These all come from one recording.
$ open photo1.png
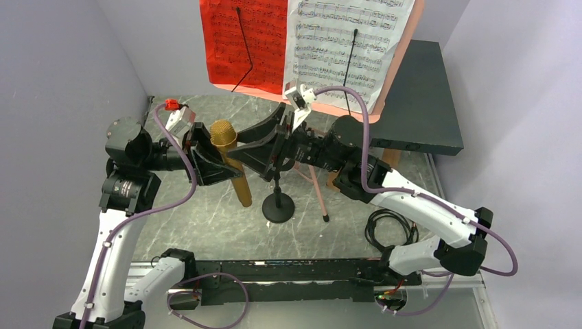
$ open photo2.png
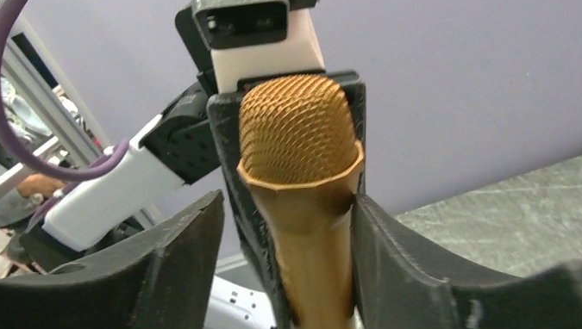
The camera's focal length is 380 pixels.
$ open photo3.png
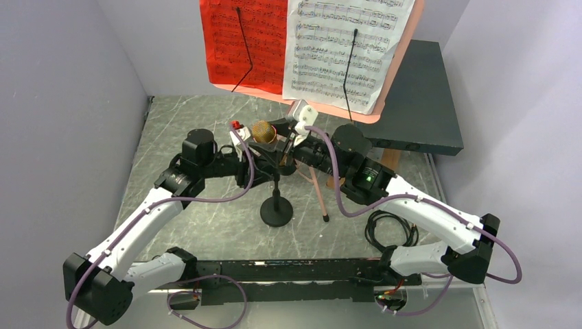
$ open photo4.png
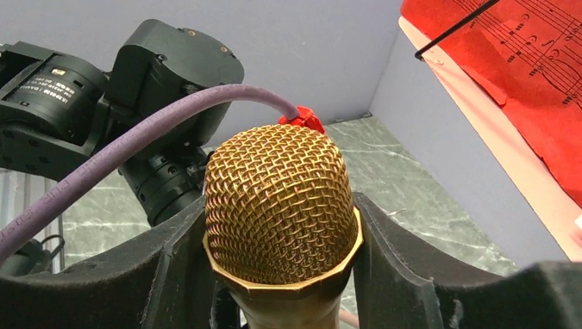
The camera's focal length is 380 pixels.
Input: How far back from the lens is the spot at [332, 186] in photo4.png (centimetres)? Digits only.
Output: 10.2
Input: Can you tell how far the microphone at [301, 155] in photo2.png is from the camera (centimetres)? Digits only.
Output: 13.0
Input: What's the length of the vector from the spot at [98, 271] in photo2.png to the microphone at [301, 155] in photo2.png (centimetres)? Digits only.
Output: 7.4
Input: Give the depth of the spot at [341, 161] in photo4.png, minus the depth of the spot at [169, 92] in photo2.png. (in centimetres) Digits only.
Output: -55.7
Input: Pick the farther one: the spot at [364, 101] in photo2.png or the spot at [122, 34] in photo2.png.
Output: spot at [122, 34] in photo2.png
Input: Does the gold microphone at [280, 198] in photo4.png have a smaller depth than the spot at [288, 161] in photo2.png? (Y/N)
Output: Y
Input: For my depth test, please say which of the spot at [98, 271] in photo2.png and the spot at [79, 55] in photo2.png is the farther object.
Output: spot at [79, 55] in photo2.png
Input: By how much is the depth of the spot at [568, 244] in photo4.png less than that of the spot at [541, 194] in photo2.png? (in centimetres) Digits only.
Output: 55.7
